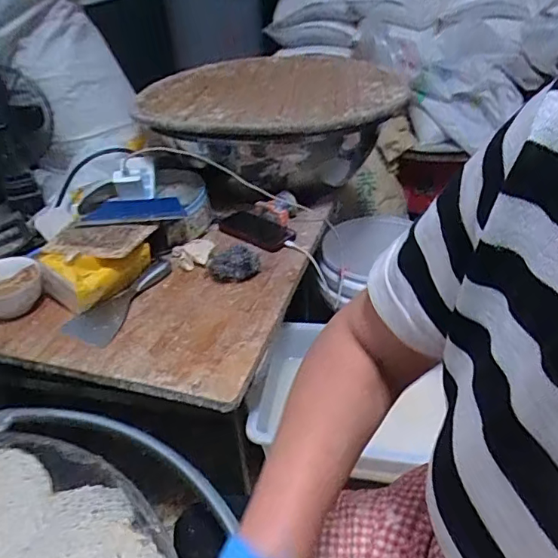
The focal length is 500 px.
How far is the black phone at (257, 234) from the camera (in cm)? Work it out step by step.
Edge pixels: (220, 220), (284, 246)
Actual size across the line of sight ≈ 13.9 cm
Size in pixels = √((284 - 220)² + (246 - 220)²) = 69 px
Distance = focal length × actual size / size in pixels = 500 × 13.9 / 69 = 100.7 cm
